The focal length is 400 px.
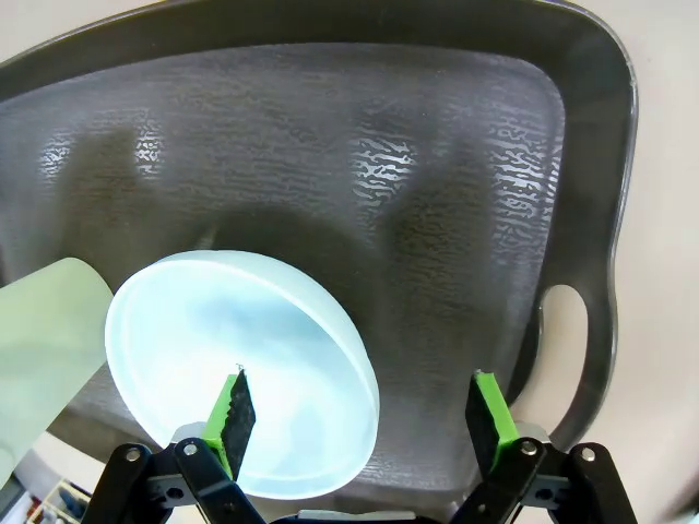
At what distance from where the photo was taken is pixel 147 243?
0.18m

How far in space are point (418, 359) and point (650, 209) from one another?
0.12m

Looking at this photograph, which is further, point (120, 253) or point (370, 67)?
point (120, 253)

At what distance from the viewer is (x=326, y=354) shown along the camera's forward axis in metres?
0.17

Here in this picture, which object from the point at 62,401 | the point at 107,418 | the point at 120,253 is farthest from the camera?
the point at 107,418

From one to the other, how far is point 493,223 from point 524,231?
1.4 cm

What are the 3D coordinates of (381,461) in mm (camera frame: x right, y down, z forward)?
(18, 110, 209)

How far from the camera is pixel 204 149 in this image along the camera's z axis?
0.519ft

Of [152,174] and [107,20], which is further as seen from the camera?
[152,174]

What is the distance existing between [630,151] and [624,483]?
223 millimetres

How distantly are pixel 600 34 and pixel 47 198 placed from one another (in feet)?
0.92

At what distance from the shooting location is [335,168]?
152 millimetres

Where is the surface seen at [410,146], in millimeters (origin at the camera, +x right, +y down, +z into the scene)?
(22, -47, 143)

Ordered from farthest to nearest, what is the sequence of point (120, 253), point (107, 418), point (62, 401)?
point (107, 418) → point (120, 253) → point (62, 401)

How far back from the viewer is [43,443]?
332mm

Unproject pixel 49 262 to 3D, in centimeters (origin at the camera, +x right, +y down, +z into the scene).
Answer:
(-19.6, -0.5, 20.6)

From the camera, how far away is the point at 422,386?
0.18m

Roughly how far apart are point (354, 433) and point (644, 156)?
0.16m

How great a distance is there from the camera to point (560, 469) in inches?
3.52

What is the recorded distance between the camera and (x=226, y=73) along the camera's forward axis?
0.14 m

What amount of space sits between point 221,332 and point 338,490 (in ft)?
0.45

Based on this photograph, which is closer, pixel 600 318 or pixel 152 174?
pixel 600 318

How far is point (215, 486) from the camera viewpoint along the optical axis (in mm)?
82
